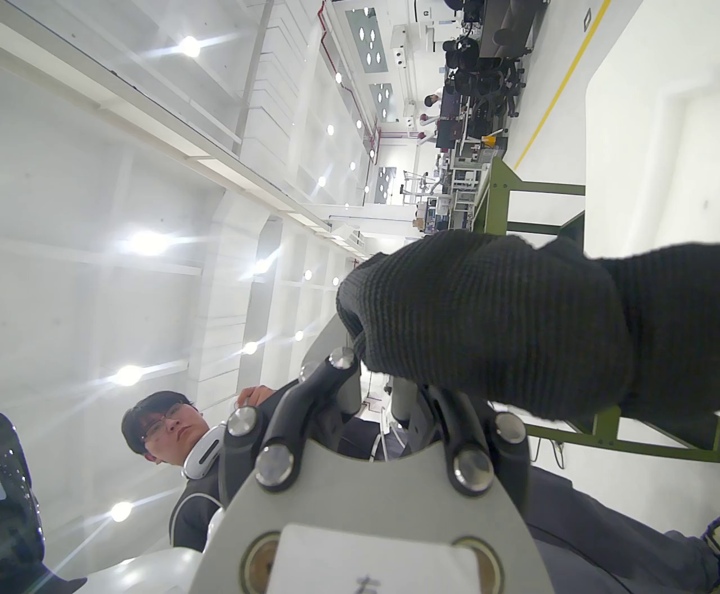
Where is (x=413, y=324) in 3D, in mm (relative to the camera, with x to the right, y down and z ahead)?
(14, 13, 87)

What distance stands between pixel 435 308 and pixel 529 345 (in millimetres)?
28

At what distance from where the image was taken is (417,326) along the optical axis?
0.09m

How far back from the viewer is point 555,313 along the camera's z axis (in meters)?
0.08

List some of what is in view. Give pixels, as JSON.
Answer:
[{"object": "black cable sleeve", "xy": [490, 321]}]

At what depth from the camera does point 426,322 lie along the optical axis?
0.09m

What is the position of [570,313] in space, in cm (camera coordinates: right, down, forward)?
(5.8, 0.8, 7.7)

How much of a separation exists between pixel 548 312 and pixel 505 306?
0.01m

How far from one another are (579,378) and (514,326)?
2.4 cm

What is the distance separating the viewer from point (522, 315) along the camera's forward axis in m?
0.08

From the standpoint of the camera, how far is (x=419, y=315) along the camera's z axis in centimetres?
8.7

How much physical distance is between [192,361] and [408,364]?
484.8 cm

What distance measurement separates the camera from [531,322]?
7.9cm

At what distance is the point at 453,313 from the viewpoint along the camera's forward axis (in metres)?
0.09

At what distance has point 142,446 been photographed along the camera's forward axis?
769 mm
